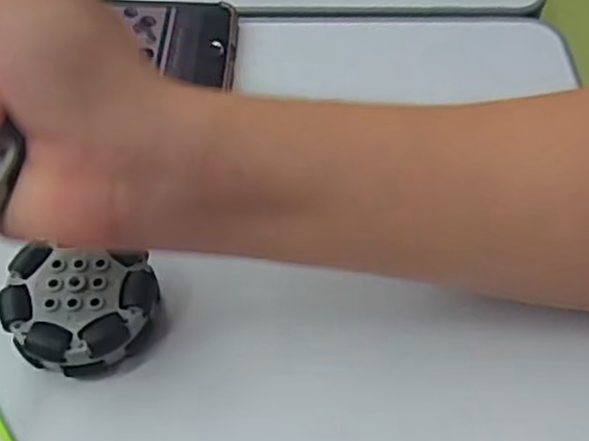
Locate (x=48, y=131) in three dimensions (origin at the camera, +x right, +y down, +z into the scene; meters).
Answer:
(-0.077, -0.028, 0.225)

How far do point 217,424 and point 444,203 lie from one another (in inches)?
4.89

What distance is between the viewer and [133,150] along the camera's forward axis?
0.748 feet

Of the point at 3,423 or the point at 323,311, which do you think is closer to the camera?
the point at 3,423

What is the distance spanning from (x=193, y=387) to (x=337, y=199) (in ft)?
0.34

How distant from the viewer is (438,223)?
0.860 feet

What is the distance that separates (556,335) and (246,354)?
0.424 ft

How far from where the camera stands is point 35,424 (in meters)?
0.29

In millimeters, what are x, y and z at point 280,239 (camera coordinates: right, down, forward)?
(-5, 6, 258)

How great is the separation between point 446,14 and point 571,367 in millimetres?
219

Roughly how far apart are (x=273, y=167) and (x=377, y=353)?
10.3 centimetres

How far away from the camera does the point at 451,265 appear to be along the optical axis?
0.897ft

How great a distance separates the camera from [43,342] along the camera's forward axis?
0.925 feet

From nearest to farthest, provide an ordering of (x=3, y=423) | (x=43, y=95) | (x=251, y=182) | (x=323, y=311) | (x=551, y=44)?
(x=43, y=95), (x=251, y=182), (x=3, y=423), (x=323, y=311), (x=551, y=44)

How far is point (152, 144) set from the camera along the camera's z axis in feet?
0.75

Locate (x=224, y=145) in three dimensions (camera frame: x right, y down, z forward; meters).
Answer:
(-0.023, -0.025, 0.239)

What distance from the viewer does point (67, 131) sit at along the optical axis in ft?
0.73

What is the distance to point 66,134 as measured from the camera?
224 millimetres

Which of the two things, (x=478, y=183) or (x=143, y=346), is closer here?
(x=478, y=183)

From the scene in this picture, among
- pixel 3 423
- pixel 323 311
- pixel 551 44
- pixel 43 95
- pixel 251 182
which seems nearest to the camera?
pixel 43 95

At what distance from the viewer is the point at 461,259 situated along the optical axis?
27.3 centimetres

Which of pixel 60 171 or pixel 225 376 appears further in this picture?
pixel 225 376

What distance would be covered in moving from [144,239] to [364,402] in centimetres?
11.5
